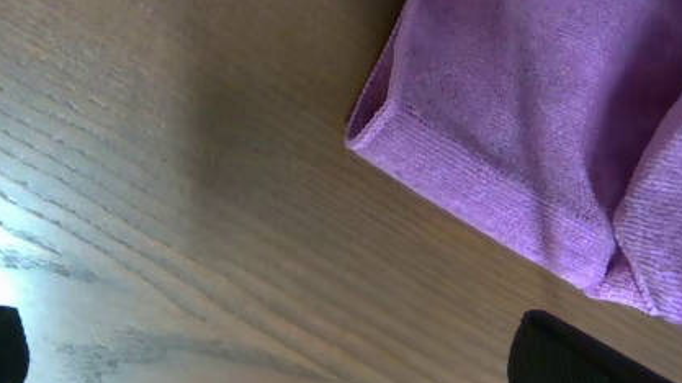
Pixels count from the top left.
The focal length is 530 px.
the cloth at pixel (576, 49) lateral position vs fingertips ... right by 13.1 centimeters
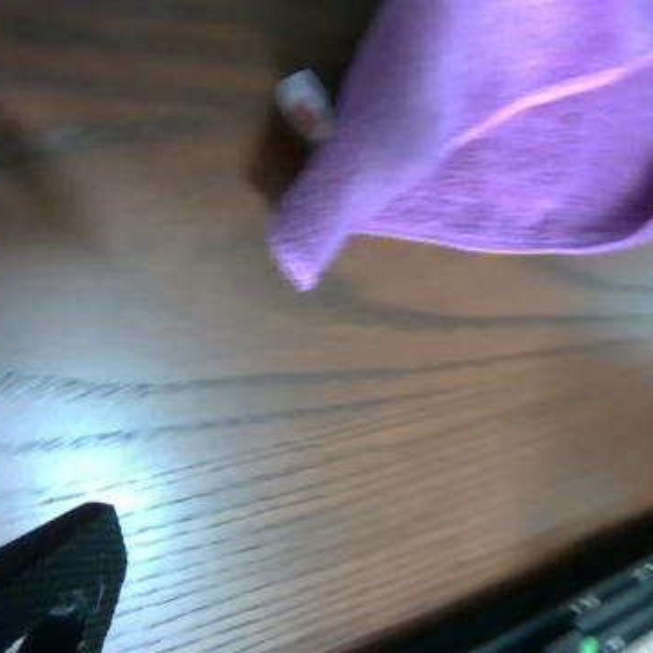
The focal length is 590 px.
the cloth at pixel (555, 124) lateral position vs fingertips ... right by 5.8 centimeters
